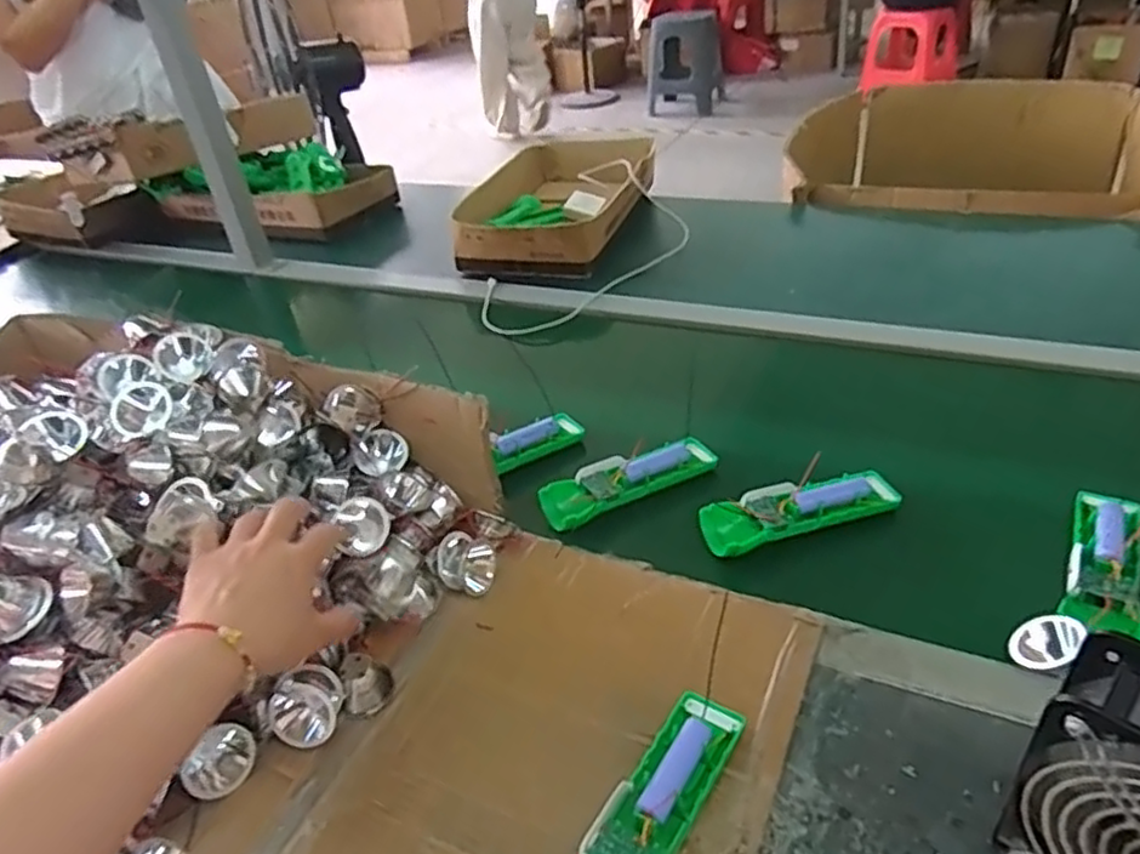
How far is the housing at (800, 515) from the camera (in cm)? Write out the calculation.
Opposite edges: (701, 535), (887, 481)
True size ≈ 15.9 cm
Apparent size = √((887 - 701)² + (535 - 481)²) = 194 px
Focal length ≈ 780 px
Depth = focal length · true size / apparent size = 780 · 15.9 / 194 = 63.9 cm
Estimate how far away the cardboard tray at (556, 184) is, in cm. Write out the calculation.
Opposite edges: (455, 206), (636, 205)
True size ≈ 27.6 cm
Apparent size = √((636 - 455)² + (206 - 205)²) = 181 px
Depth = focal length · true size / apparent size = 780 · 27.6 / 181 = 118.9 cm
